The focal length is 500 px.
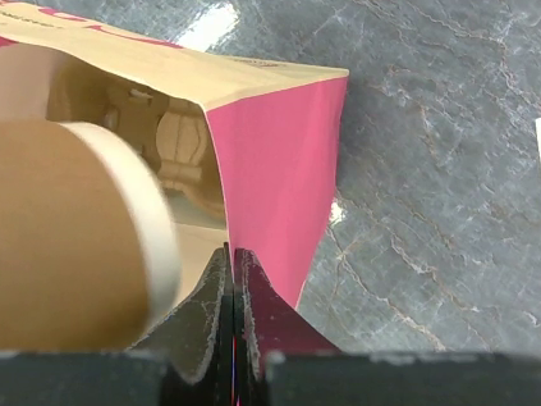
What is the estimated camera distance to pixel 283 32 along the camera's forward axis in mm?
383

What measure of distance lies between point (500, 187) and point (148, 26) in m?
0.300

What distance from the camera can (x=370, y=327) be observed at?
414 millimetres

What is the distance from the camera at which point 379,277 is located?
0.407 metres

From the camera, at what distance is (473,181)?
15.30 inches

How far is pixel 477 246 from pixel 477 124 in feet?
0.306

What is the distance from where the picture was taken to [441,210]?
1.294ft

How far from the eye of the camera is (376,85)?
38.3 cm

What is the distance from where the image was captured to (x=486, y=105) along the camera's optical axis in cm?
37.9

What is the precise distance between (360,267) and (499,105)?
161 millimetres

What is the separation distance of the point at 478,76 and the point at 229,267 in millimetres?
319

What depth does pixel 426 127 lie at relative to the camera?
1.264ft

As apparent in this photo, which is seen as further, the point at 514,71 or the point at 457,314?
the point at 457,314

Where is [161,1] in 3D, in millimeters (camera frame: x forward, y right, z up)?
(387, -86, 159)

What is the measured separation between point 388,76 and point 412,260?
14.4 cm

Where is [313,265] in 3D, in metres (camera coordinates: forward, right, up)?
(0.410, 0.035, -0.051)

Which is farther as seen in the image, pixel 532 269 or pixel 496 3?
pixel 532 269

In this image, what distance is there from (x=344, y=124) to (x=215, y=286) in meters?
0.299

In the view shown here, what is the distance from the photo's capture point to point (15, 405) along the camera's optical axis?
0.103ft

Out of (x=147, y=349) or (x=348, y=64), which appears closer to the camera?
(x=147, y=349)

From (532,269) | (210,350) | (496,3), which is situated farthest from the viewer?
(532,269)

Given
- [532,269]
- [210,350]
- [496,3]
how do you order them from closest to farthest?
1. [210,350]
2. [496,3]
3. [532,269]

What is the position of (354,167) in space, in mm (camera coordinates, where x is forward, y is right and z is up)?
(395, 65, 28)
